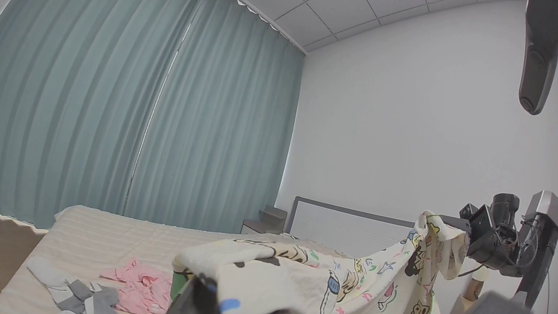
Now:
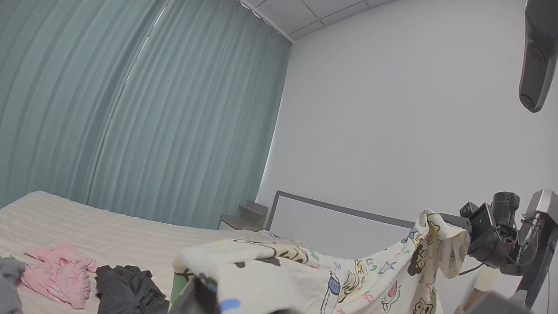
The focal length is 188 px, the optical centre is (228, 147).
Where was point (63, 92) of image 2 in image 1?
[94, 105]
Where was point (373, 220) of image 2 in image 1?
[386, 222]
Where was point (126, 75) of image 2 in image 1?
[157, 88]
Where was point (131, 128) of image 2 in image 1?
[164, 140]
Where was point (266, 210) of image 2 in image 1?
[286, 215]
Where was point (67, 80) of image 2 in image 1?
[98, 93]
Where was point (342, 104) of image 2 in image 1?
[356, 118]
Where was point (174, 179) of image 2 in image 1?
[203, 188]
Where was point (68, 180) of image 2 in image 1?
[102, 192]
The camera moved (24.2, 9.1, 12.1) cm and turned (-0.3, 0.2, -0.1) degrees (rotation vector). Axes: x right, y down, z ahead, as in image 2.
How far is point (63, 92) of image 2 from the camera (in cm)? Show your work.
In image 1: (94, 105)
Lens distortion: too large to triangulate
Estimated depth: about 114.6 cm
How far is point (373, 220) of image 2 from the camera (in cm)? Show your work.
In image 1: (386, 222)
Lens distortion: too large to triangulate
Estimated depth: about 98.4 cm
